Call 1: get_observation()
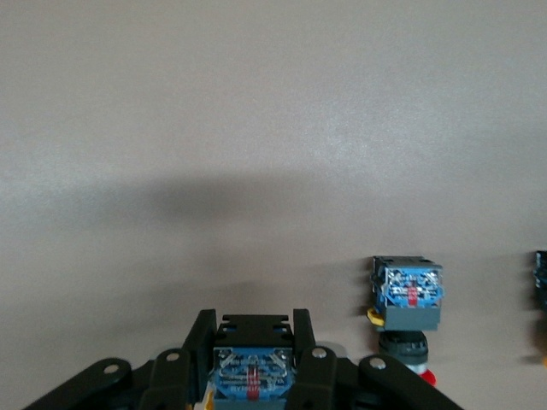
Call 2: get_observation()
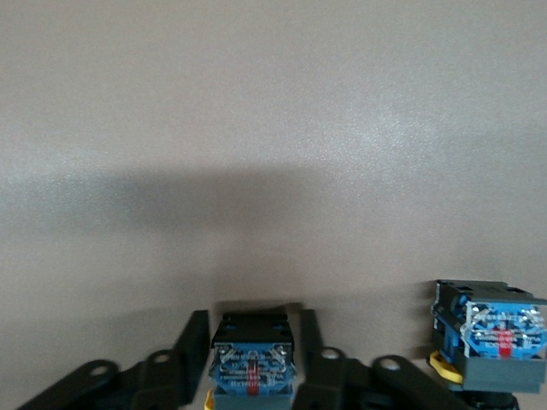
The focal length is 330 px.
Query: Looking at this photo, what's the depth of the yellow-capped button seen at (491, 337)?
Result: 13 cm.
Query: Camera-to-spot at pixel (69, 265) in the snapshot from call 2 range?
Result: It's roughly 16 cm from the lens.
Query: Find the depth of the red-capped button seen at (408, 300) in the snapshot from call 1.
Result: About 19 cm from the camera.
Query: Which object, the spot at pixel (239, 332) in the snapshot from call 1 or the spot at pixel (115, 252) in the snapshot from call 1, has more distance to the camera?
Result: The more distant is the spot at pixel (115, 252) in the snapshot from call 1.
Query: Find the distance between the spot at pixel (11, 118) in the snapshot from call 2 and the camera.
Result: Close to 15 cm.
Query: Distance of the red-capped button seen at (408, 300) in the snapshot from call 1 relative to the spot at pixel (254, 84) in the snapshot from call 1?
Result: Looks like 16 cm.
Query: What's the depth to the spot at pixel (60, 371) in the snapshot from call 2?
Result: 17 cm from the camera.
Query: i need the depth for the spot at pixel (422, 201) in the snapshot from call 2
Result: Roughly 15 cm from the viewpoint.
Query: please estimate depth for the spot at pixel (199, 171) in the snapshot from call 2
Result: About 15 cm.
